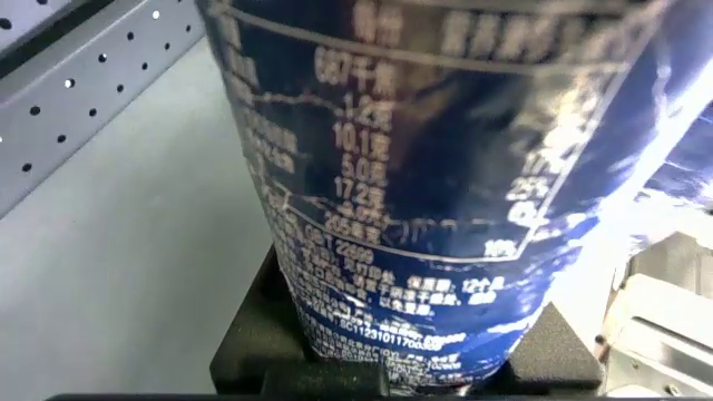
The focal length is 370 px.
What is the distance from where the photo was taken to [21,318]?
196mm

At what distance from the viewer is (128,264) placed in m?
0.212

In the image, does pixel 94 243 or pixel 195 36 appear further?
pixel 195 36

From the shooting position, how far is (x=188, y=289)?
0.207 meters

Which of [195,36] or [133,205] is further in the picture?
[195,36]

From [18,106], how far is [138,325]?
0.141 meters

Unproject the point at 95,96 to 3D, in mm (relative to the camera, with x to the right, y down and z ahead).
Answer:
(-170, -71, 238)

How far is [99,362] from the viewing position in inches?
7.34

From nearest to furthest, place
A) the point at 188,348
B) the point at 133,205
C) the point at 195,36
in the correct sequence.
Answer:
1. the point at 188,348
2. the point at 133,205
3. the point at 195,36

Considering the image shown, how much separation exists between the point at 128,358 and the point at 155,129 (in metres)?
0.153

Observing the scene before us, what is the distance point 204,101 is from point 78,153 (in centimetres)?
8.9

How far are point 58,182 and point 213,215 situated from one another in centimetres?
9.8

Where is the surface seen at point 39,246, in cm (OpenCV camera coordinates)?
(-18.3, 2.4, 21.2)

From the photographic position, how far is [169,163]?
9.81 inches

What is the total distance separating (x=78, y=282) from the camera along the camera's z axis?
0.205 metres

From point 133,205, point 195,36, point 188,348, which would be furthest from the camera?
point 195,36

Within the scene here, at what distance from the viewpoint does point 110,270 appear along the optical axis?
210mm

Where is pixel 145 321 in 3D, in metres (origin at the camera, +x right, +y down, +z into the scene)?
(-0.113, 0.063, 0.197)

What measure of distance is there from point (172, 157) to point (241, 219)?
72mm

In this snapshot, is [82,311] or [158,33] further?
[158,33]

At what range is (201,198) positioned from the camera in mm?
237

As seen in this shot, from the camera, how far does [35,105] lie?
0.212 metres

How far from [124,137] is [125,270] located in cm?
9.7
